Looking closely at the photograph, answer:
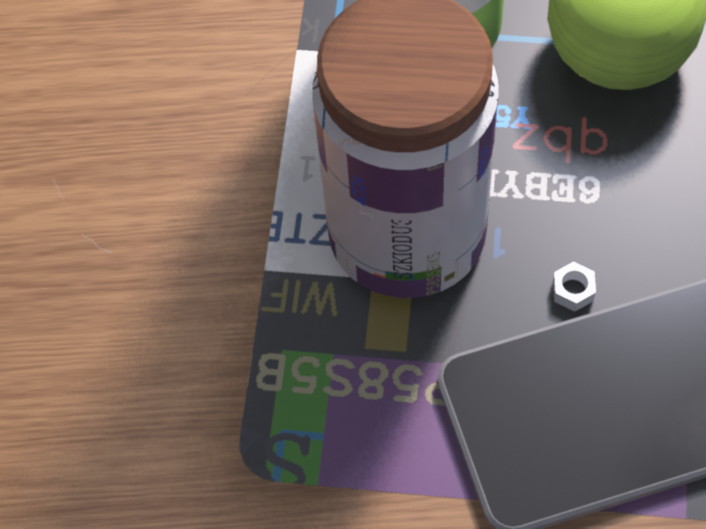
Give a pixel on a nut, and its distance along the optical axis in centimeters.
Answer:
(579,275), 62.6 centimeters

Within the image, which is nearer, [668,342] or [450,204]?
[450,204]

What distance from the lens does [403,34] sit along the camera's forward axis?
1.743 feet

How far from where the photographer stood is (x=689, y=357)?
1.981 feet

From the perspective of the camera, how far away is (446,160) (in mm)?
531

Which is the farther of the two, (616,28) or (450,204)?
(616,28)

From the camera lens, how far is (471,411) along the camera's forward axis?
0.597 metres

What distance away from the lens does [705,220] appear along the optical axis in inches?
25.20

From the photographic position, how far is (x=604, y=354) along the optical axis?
1.988 feet

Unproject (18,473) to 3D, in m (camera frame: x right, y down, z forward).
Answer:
(-0.131, 0.082, 0.602)

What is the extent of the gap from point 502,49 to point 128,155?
172mm

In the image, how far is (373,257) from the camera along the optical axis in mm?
596

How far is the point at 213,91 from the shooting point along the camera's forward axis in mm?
679

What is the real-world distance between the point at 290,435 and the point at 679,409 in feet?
0.498

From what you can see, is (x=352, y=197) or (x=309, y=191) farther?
(x=309, y=191)

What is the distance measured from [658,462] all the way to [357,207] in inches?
5.96

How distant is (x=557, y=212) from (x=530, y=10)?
0.104 m

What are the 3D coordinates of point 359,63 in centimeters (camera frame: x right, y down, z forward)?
(0.2, -6.9, 52.7)
